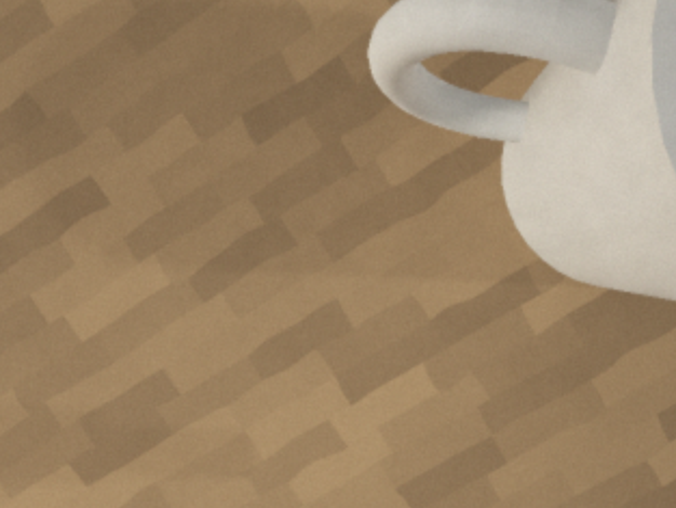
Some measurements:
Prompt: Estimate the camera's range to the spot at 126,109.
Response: 20.3 cm

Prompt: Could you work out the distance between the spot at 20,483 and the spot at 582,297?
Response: 18.3 cm

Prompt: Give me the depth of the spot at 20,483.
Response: 20.7 cm

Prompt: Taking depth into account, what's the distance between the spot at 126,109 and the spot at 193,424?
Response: 9.6 cm

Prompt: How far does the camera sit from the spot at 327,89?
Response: 19.7 cm

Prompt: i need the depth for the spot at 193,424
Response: 20.1 cm

